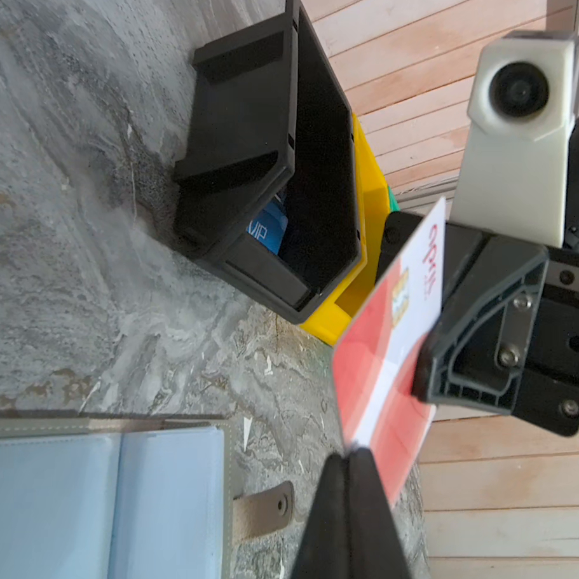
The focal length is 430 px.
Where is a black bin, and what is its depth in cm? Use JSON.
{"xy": [272, 133], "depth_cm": 23.5}
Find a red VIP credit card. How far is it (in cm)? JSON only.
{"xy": [387, 419], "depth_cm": 10.6}
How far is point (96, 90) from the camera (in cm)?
21.4
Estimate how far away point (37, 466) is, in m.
0.148
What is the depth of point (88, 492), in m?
0.163
